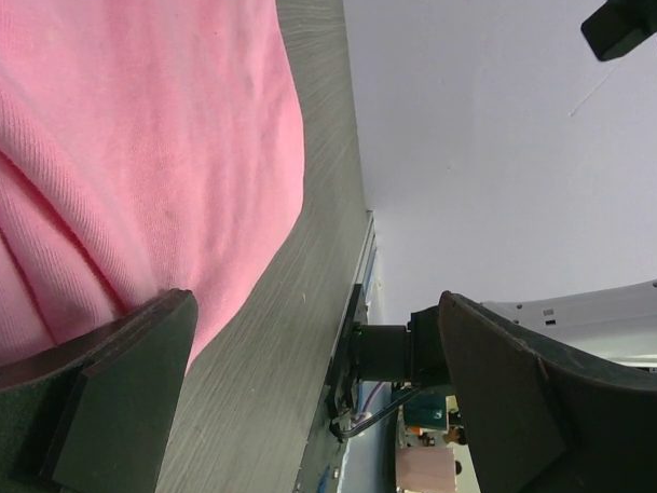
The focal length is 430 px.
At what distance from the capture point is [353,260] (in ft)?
1.784

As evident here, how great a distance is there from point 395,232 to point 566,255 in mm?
285

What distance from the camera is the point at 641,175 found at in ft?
2.026

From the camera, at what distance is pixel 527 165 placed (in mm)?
644

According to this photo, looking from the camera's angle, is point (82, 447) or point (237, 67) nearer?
point (82, 447)

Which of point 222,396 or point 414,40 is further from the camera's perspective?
point 414,40

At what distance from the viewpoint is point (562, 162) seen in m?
0.631

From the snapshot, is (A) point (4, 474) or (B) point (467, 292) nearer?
(A) point (4, 474)

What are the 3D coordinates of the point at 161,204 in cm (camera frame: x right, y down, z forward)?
(-5.4, -1.4, 13.7)

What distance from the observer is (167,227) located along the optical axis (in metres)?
0.140

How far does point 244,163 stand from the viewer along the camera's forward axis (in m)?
0.190

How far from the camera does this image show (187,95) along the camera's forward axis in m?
0.155

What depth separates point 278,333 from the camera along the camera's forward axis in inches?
10.91

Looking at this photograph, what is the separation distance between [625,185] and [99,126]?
0.724 meters

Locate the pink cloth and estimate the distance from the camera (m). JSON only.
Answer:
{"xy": [120, 150], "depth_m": 0.123}

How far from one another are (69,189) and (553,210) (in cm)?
70.9

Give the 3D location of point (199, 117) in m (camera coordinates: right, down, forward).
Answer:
(-0.050, -0.049, 0.161)

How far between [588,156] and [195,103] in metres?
0.638
